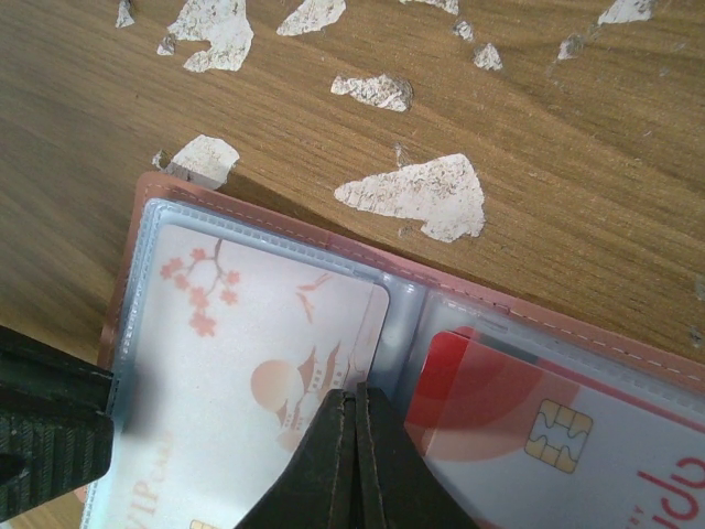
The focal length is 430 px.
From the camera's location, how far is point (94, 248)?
135mm

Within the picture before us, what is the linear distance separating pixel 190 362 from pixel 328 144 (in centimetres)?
6.0

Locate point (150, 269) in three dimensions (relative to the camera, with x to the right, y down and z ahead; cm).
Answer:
(-4.7, 0.1, 9.8)

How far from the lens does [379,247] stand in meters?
0.10

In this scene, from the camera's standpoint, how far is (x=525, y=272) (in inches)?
3.39

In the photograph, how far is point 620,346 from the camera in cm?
8.0

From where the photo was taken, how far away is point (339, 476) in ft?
0.21

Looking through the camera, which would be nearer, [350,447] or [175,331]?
[350,447]

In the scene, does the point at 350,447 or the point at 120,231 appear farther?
the point at 120,231

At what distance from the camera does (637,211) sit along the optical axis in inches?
3.08

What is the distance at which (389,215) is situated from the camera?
0.10 m

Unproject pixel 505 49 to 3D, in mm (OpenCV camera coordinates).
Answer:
(30, -44, 86)

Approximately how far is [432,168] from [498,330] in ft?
0.12

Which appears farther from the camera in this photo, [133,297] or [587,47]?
[133,297]

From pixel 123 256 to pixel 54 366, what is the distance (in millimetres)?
40

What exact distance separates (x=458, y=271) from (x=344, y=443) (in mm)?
42

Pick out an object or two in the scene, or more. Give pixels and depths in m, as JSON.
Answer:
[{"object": "red-and-white chip card", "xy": [551, 431], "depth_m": 0.077}]

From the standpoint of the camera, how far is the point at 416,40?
93mm
